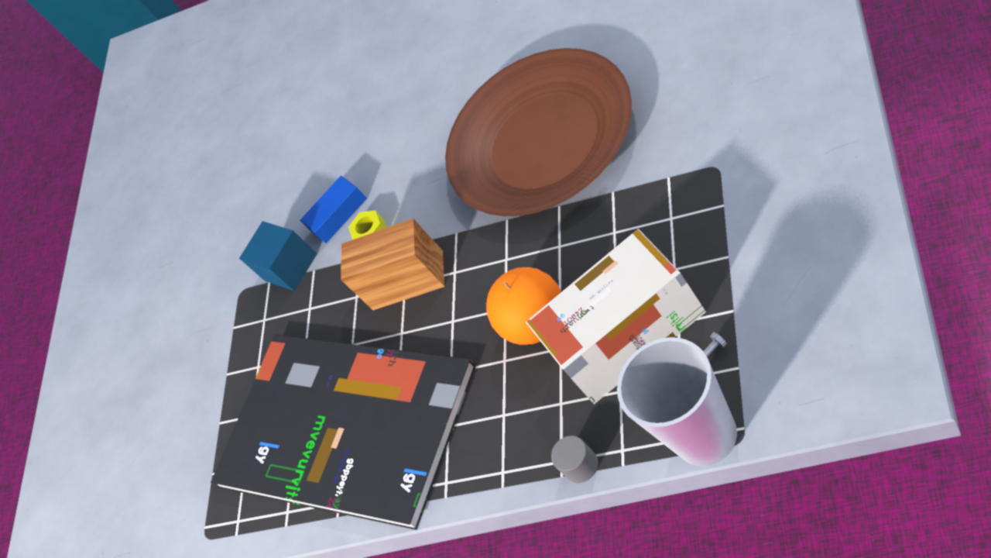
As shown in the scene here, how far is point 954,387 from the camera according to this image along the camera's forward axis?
1691 mm

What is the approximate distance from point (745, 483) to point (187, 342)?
0.780 metres

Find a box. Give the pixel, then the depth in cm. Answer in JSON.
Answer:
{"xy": [615, 314], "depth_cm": 105.9}

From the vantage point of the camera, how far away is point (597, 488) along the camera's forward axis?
1.065 metres

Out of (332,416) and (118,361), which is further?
(118,361)

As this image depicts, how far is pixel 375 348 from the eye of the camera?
1.225m

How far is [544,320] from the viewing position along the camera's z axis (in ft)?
3.566

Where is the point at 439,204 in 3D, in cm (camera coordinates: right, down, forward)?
(-5.5, -7.2, 130.1)

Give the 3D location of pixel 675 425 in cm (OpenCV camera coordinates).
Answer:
(12.9, 10.5, 95.3)

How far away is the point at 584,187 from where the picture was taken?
1201 millimetres

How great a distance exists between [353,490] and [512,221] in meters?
0.291

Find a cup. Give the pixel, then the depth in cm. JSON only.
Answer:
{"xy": [671, 394], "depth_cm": 103.4}

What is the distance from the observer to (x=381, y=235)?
48.46 inches

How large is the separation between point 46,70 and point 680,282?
2.313 metres

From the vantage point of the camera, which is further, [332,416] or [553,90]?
[553,90]

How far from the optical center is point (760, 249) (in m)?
1.111

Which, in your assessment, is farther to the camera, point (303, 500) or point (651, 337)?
point (303, 500)

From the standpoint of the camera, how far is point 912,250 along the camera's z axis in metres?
1.048

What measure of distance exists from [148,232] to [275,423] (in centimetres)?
35.6
